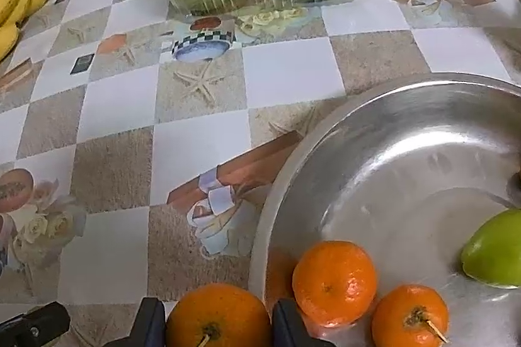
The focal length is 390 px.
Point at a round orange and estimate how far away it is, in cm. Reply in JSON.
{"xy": [333, 276], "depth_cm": 16.4}
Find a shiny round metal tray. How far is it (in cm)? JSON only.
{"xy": [410, 165], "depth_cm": 20.4}
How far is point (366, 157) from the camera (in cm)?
20.7
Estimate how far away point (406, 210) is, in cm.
19.7
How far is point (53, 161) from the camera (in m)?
0.286
